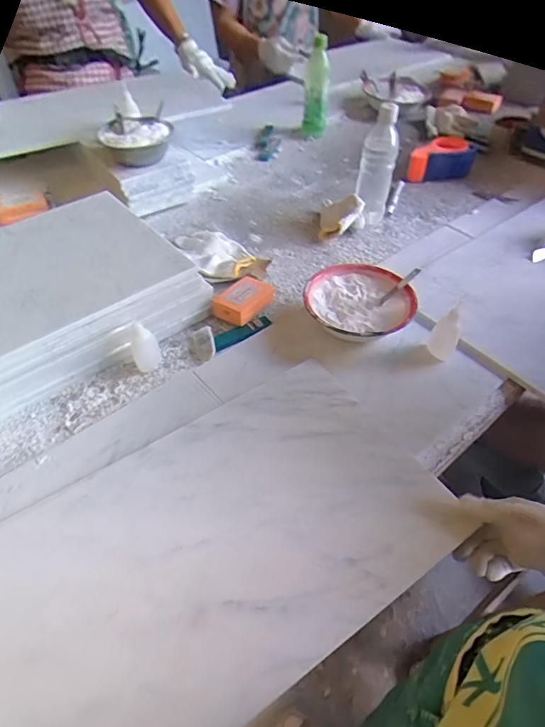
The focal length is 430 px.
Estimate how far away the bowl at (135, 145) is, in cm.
87.1
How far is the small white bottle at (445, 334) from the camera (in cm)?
61.2
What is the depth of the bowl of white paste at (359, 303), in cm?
66.1
